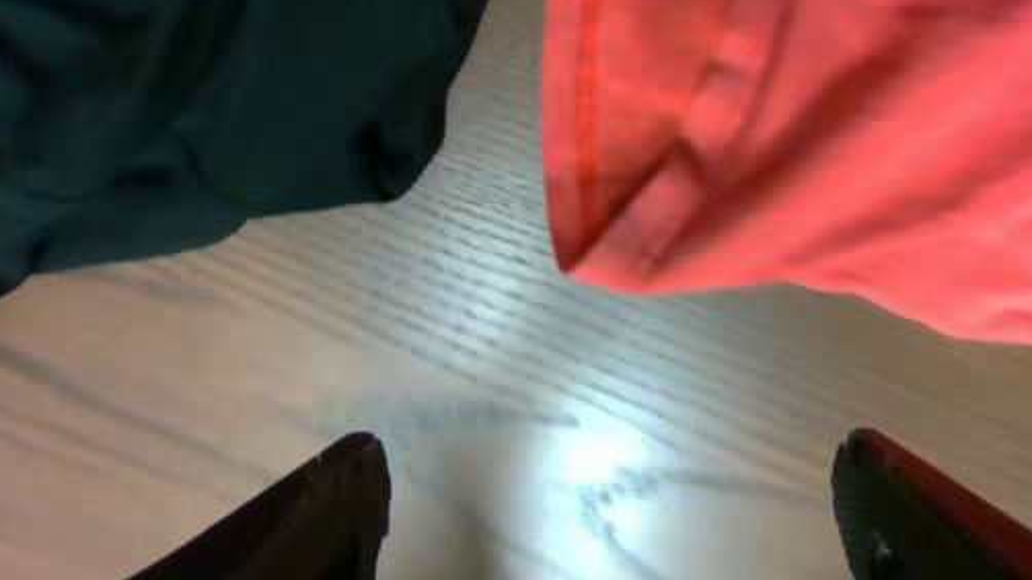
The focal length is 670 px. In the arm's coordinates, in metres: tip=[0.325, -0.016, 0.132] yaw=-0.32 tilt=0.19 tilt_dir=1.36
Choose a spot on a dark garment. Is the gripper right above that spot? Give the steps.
Dark garment: pixel (218, 9)
Where the gripper would land: (619, 222)
Gap right in the image ≈ -0.120 m
Gap up in the image ≈ 0.068 m
Image right, in the arm's axes = (cos(yaw), sin(yaw)) = (cos(-0.32), sin(-0.32)) = (0.949, -0.315)
Image up, in the arm's axes = (-sin(yaw), cos(yaw)) = (0.315, 0.949)
Move = gap right · image right + gap up · image up = -0.120 · (0.949, -0.315) + 0.068 · (0.315, 0.949) = (-0.092, 0.102) m
Goal = tip + move = (0.325, -0.016) + (-0.092, 0.102) = (0.233, 0.086) m
Distance to move = √((-0.092)² + 0.102²) = 0.137 m
Lined up (within 0.02 m)? 0.137 ≥ 0.02, so no
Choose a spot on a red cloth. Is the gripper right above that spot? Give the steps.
Red cloth: pixel (907, 60)
Where the gripper would land: (619, 222)
Gap right in the image ≈ 0.088 m
Gap up in the image ≈ 0.056 m
Image right, in the arm's axes = (cos(yaw), sin(yaw)) = (cos(-0.32), sin(-0.32)) = (0.949, -0.315)
Image up, in the arm's axes = (-sin(yaw), cos(yaw)) = (0.315, 0.949)
Move = gap right · image right + gap up · image up = 0.088 · (0.949, -0.315) + 0.056 · (0.315, 0.949) = (0.101, 0.025) m
Goal = tip + move = (0.325, -0.016) + (0.101, 0.025) = (0.426, 0.009) m
Distance to move = √(0.101² + 0.025²) = 0.104 m
Lined up (within 0.02 m)? 0.104 ≥ 0.02, so no
